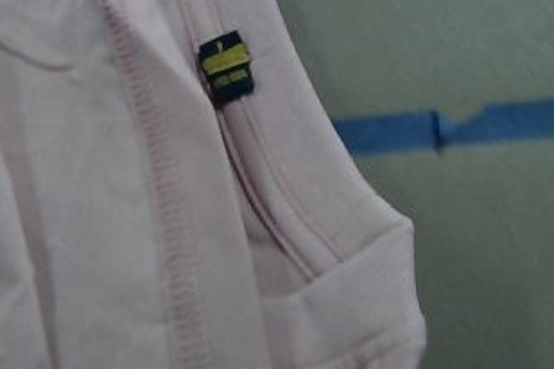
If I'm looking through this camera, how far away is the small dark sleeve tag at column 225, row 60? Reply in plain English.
It's 8 inches away.
